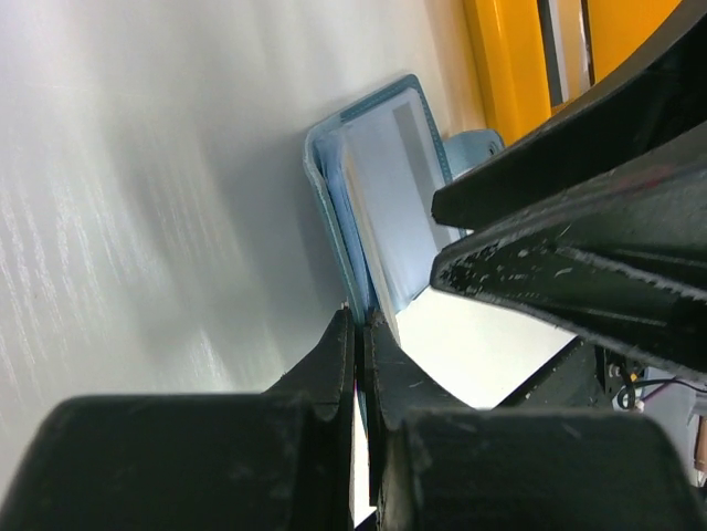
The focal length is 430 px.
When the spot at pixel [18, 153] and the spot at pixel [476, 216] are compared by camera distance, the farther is the spot at pixel [476, 216].
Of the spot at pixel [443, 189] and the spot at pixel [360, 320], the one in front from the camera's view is the spot at pixel [360, 320].
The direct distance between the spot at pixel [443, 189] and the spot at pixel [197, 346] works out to 10.6 cm.
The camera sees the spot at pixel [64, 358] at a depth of 13.0 cm.
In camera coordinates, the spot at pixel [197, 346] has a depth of 15.8 cm.
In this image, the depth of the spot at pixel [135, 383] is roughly 14.4 cm.
